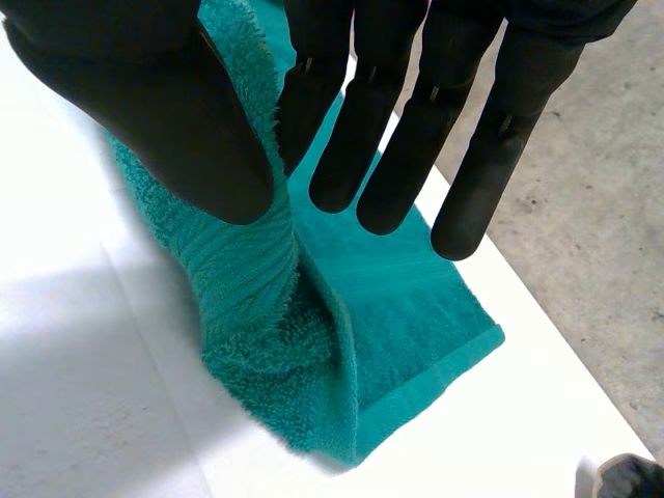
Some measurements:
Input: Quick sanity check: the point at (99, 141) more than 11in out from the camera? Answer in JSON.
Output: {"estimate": false}
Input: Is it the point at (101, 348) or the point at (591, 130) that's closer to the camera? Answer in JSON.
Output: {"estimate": "point at (101, 348)"}
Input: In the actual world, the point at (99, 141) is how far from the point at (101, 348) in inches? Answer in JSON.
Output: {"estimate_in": 4}
